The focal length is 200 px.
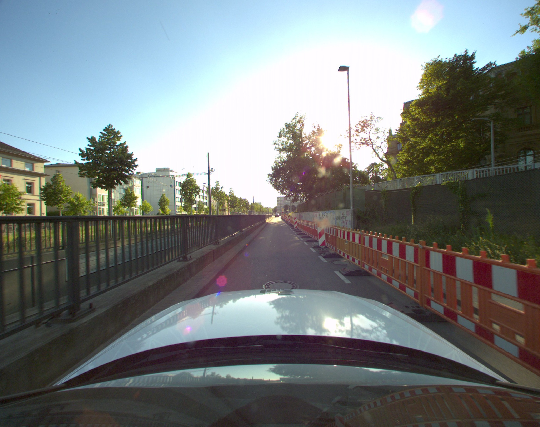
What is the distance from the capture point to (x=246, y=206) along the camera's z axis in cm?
6059

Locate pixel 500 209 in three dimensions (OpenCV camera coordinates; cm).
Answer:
(634, -9, 564)

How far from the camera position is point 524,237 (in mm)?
4275

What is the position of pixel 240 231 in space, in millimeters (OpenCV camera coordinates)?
(-1929, 1093, 11715)

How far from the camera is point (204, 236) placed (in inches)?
229

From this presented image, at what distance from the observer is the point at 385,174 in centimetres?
2738

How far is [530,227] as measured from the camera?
197 inches

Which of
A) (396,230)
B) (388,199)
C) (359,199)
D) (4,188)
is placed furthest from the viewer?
(4,188)

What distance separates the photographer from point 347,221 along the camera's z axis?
1357cm

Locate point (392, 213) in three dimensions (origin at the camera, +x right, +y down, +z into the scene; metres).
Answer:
(6.48, 0.04, 11.01)

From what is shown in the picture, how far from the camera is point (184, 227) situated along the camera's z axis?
4.53 metres

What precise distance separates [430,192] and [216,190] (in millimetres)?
26803

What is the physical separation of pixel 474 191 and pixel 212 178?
2560 cm

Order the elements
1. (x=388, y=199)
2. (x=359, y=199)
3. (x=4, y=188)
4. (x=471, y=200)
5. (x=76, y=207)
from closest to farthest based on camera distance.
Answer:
(x=471, y=200)
(x=388, y=199)
(x=359, y=199)
(x=4, y=188)
(x=76, y=207)

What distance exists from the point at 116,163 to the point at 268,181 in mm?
37714

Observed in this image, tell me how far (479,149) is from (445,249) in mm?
18885

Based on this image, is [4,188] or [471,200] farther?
[4,188]

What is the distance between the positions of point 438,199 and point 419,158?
54.7 feet

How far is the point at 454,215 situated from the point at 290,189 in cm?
2877

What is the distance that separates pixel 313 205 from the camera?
34998mm

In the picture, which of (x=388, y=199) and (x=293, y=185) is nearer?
(x=388, y=199)

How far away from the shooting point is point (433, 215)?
8.08 metres

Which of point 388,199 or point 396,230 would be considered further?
point 388,199
